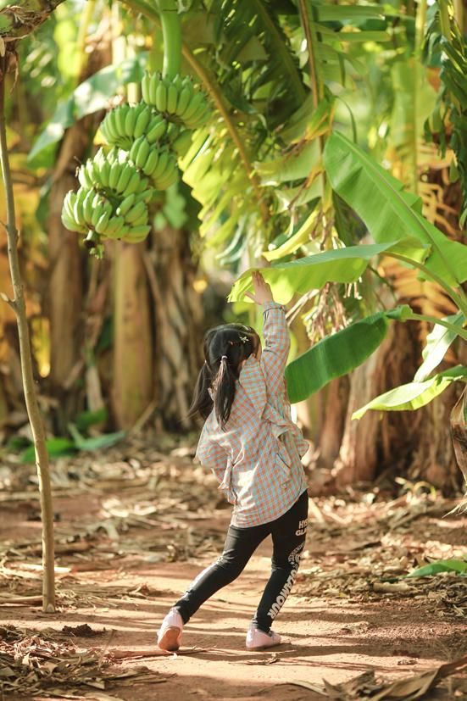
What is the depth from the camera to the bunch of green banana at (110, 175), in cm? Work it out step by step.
Edge pixels: (78, 170), (152, 187)
Real size parallel to the image plane ≈ 32.9 cm
Size in the image = √((152 - 78)² + (187 - 170)²) = 76 px
Focal length ≈ 1790 px
Depth = focal length × real size / size in the image = 1790 × 32.9 / 76 = 774.9 cm
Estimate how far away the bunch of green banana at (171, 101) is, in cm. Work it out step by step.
Edge pixels: (143, 77), (207, 116)
Real size parallel to the image plane ≈ 33.5 cm
Size in the image = √((207 - 143)² + (116 - 77)²) = 75 px
Depth = focal length × real size / size in the image = 1790 × 33.5 / 75 = 799.5 cm
